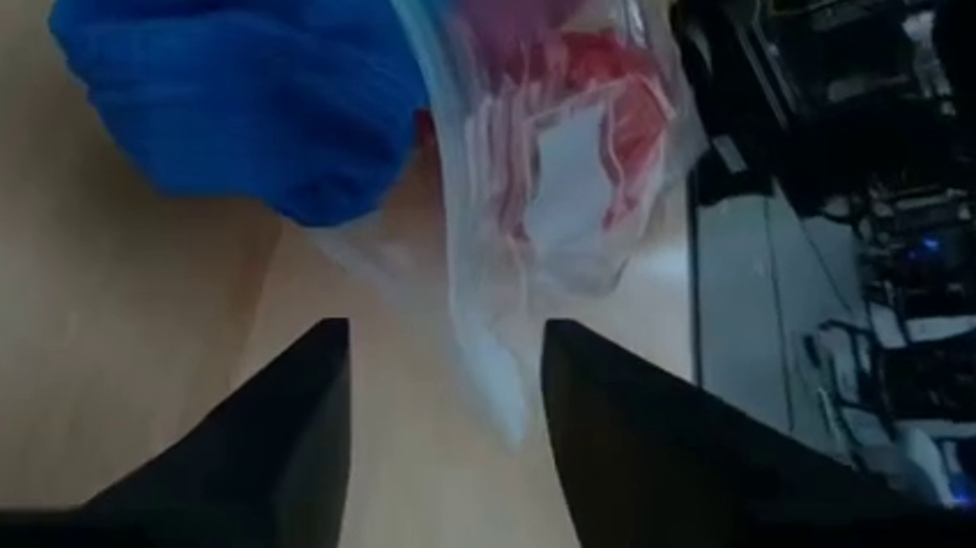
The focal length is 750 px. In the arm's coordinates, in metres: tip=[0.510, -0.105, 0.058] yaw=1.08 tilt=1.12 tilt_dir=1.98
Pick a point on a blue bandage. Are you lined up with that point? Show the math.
Blue bandage: pixel (249, 56)
Spot straight below the gripper: (221, 396)
Offset right in the image ≈ -0.032 m (as if seen from straight overhead; perspective puts the point's pixel right of the landing spot)
Offset up in the image ≈ 0.041 m
Image right, in the arm's axes = (cos(yaw), sin(yaw)) = (cos(1.08), sin(1.08)) = (0.471, 0.882)
Image up, in the arm's axes = (-sin(yaw), cos(yaw)) = (-0.882, 0.471)
Move = offset right × image right + offset up × image up = -0.032 × (0.471, 0.882) + 0.041 × (-0.882, 0.471) = (-0.051, -0.009) m
New position = tip + move = (0.510, -0.105) + (-0.051, -0.009) = (0.459, -0.114) m
Length of the move = √((-0.051)² + (-0.009)²) = 0.052 m
Lined up (within 0.02 m)? 0.052 ≥ 0.02, so no
